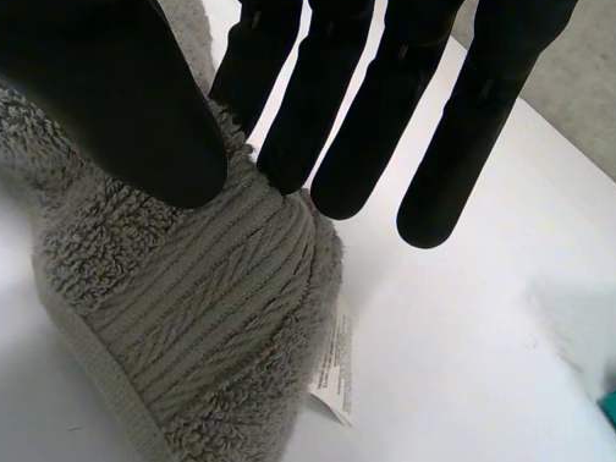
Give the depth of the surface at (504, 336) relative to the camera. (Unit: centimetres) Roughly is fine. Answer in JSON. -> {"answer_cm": 26}
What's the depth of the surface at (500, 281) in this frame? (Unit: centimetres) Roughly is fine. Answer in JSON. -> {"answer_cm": 29}
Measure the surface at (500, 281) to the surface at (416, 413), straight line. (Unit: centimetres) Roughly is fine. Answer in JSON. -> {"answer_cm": 13}
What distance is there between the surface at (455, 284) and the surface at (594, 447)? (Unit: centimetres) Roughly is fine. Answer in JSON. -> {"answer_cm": 10}
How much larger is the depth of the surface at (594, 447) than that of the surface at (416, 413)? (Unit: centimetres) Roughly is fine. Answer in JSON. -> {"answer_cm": 5}
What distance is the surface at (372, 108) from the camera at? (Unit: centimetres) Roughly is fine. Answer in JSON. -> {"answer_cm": 13}
